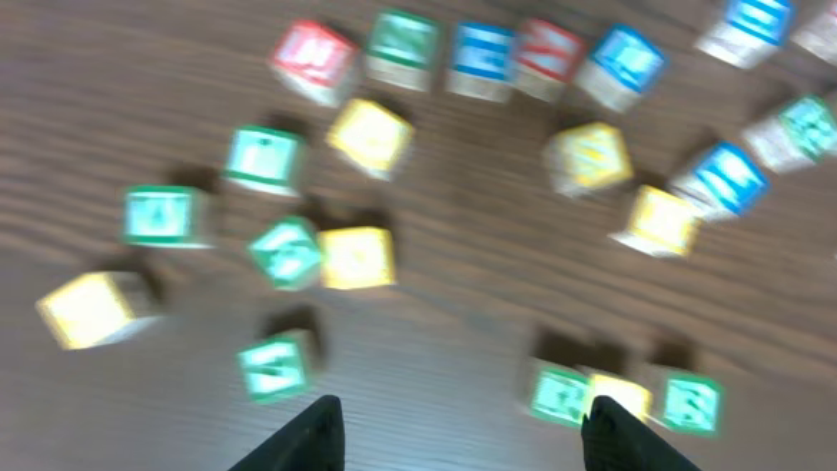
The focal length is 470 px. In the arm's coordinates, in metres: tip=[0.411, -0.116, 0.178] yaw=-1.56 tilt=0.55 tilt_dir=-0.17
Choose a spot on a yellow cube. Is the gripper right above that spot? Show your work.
Yellow cube: pixel (358, 245)
Going straight down, the gripper lands at: (424, 339)
Offset right in the image ≈ -0.037 m
Offset up in the image ≈ 0.052 m
Image right, in the arm's axes = (cos(yaw), sin(yaw)) = (cos(-1.56), sin(-1.56)) = (0.011, -1.000)
Image up, in the arm's axes = (-sin(yaw), cos(yaw)) = (1.000, 0.011)
Move = offset right × image right + offset up × image up = -0.037 × (0.011, -1.000) + 0.052 × (1.000, 0.011) = (0.052, 0.038) m
Target = tip + move = (0.411, -0.116) + (0.052, 0.038) = (0.463, -0.078) m
Length of the move = √(0.052² + 0.038²) = 0.064 m
Lined up (within 0.02 m)? 0.064 ≥ 0.02, so no
